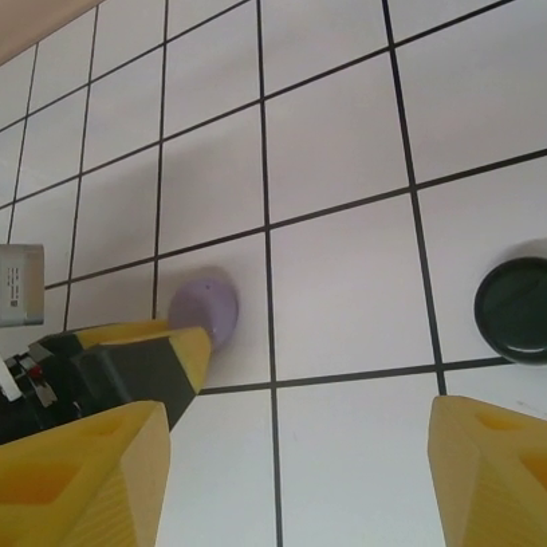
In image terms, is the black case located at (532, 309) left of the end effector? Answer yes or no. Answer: No
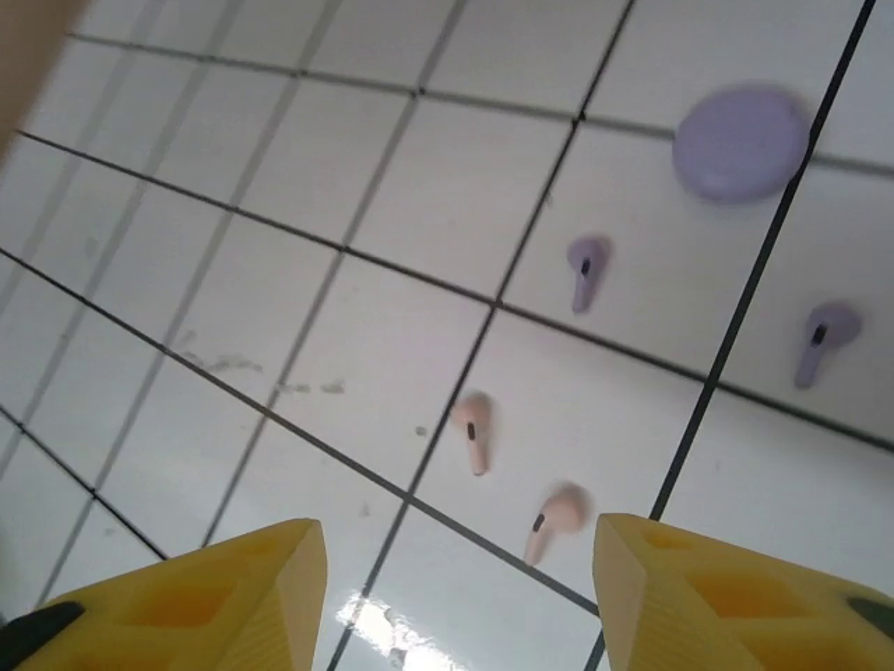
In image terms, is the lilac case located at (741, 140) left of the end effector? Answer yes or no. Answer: No
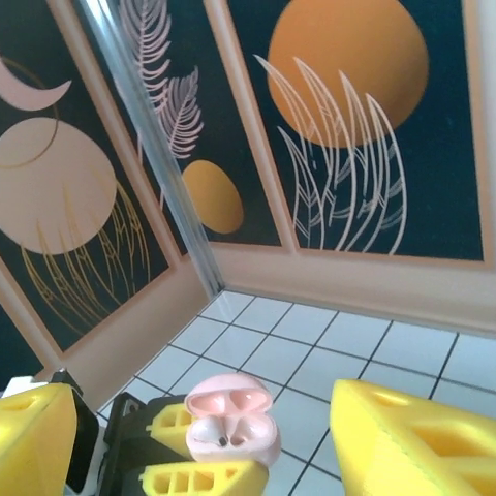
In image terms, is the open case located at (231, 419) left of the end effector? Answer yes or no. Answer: No
